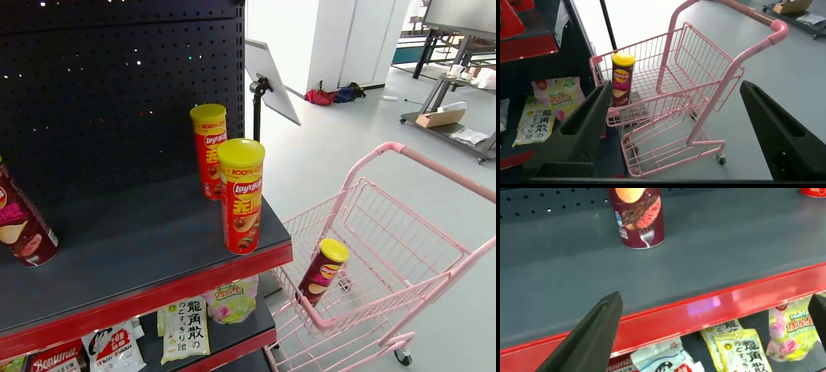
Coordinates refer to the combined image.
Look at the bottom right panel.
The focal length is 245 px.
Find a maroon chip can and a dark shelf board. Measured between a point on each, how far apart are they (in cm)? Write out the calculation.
Maroon chip can: at (634, 208), depth ≈ 30.7 cm
Dark shelf board: at (721, 263), depth ≈ 31.6 cm
Difference across the image ≈ 12.9 cm
Depth difference = 31.6 - 30.7 = 0.9 cm
Total distance = √(difference across the image² + depth difference²) = √(12.9² + 0.9²) = 12.9 cm
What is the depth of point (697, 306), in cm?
27.7
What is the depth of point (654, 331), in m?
0.269
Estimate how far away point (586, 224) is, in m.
0.414
